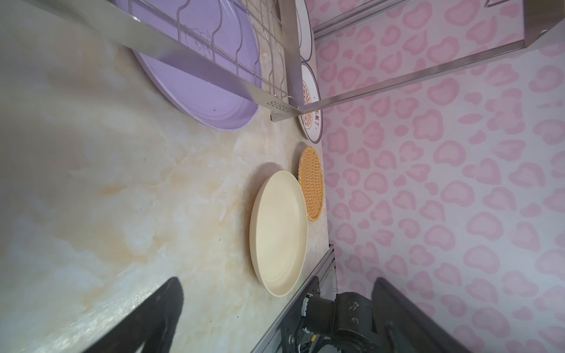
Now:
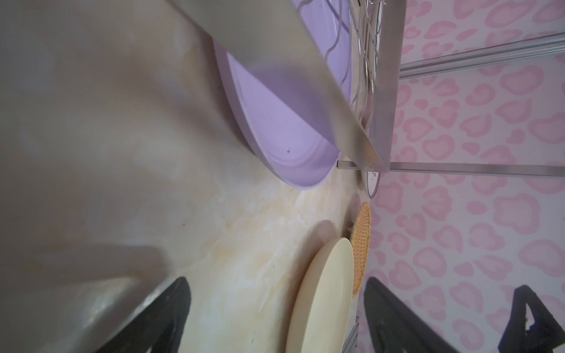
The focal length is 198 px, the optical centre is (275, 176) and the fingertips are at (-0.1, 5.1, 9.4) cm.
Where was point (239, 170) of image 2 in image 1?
[176, 126]
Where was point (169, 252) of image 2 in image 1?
[139, 175]
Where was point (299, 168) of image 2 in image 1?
[226, 120]
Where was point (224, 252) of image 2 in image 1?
[179, 178]
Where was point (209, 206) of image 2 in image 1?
[160, 149]
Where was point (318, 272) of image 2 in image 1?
[261, 192]
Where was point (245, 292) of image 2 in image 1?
[204, 206]
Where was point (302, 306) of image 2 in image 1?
[253, 217]
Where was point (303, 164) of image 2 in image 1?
[230, 117]
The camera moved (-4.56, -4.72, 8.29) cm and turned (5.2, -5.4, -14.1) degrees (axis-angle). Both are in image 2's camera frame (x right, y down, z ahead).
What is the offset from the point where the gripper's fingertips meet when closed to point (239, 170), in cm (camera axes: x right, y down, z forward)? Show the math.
Match in image 1: (176, 126)
Lens distortion: small, but non-square pixels can throw off triangulation
Depth by eye ≈ 13.4 cm
Right of the camera = (x − centre x) × depth ÷ focal length = (239 − 275) × 13.4 ÷ 198 = -2.4 cm
Down from the camera = (y − centre y) × depth ÷ focal length = (170 − 176) × 13.4 ÷ 198 = -0.4 cm
From the fingertips = (right, down, depth) − fingertips = (-2.4, -0.4, 13.4) − (-0.1, 5.1, 9.4) = (-2.3, -5.5, 4.0) cm
Between the fingers? no
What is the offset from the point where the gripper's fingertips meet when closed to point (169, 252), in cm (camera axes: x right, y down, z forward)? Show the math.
Match in image 1: (139, 175)
Lens distortion: small
With the camera's turn undone = (139, 175) rotated by (-5.2, 5.4, 14.1) degrees = (167, 163)
Shift in y = 163 − 252 = -89 px
Pixels from centre = 163 − 176 = -13 px
Depth = (focal length × move down − pixels from centre × move ahead) ÷ shift = (198 × (-4.72) − (-13) × 8.29) ÷ (-89) = (-934.56 − (-107.77)) ÷ (-89) = -826.79 ÷ (-89) = 9.3 cm
Right of the camera ≈ -5.0 cm
Down from the camera ≈ 3.3 cm
From the fingertips = (right, down, depth) − fingertips = (-5.0, 3.3, 9.3) − (-0.1, 5.1, 9.4) = (-4.9, -1.8, -0.1) cm
Between the fingers? maybe
